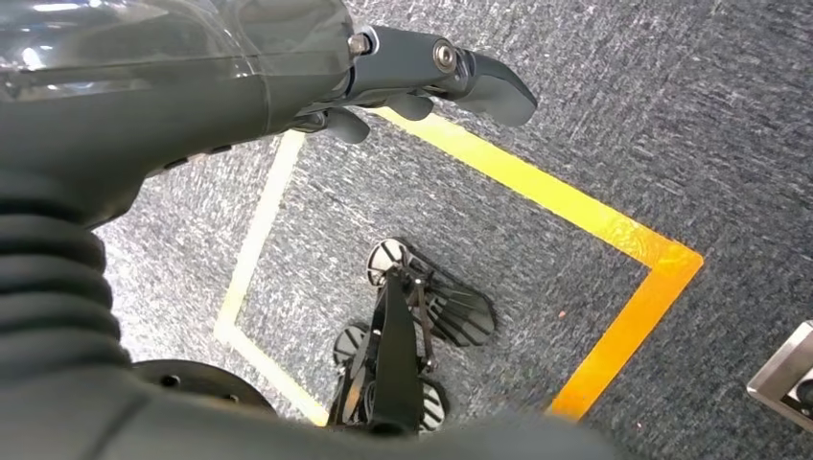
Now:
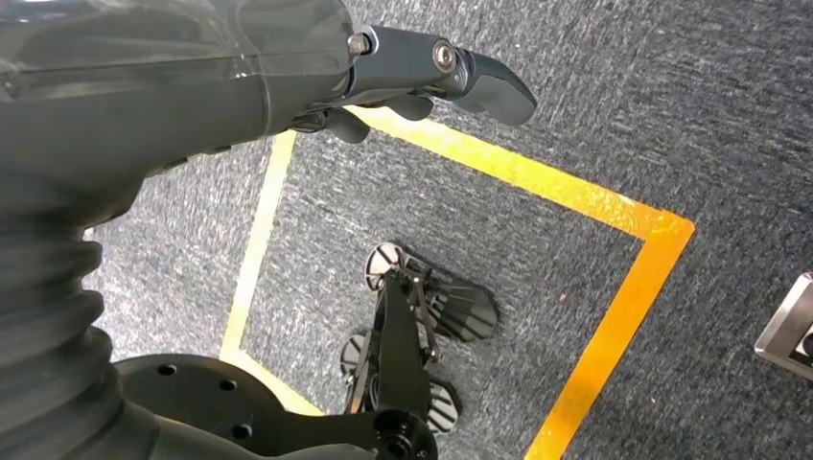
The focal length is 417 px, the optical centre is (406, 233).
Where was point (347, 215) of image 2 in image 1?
[354, 206]
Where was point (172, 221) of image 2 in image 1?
[177, 191]
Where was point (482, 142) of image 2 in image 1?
[499, 150]
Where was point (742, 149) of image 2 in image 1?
[763, 190]
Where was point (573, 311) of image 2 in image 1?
[571, 329]
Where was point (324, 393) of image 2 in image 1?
[314, 378]
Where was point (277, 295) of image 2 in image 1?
[276, 277]
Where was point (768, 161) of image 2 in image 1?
[788, 204]
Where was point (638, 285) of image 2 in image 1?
[639, 311]
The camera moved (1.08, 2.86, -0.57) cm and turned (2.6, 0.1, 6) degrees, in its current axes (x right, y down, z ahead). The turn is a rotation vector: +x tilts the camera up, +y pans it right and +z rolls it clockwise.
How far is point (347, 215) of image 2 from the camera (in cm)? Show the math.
Same point in image 1: (354, 206)
Lens distortion: small
With the camera's turn undone = (354, 206) rotated by (-2.6, -0.1, -6) degrees = (352, 231)
Parallax in y = 231 - 215 = 16 px
Pixels from centre = 231 - 233 = -2 px
Depth = (focal length × move down - pixels from centre × move ahead) / parallax = (417 × 2.86 - (-2) × (-0.57)) / 16 = (1192.62 - 1.14) / 16 = 1191.48 / 16 = 74.5 cm
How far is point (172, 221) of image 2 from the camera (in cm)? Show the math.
Same point in image 1: (177, 191)
Lens distortion: small
With the camera's turn undone = (177, 191) rotated by (-2.6, -0.1, -6) degrees = (174, 234)
Parallax in y = 234 - 221 = 13 px
Pixels from centre = 234 - 233 = 1 px
Depth = (focal length × move down - pixels from centre × move ahead) / parallax = (417 × 2.86 - 1 × (-0.57)) / 13 = (1192.62 - (-0.57)) / 13 = 1193.19 / 13 = 91.8 cm
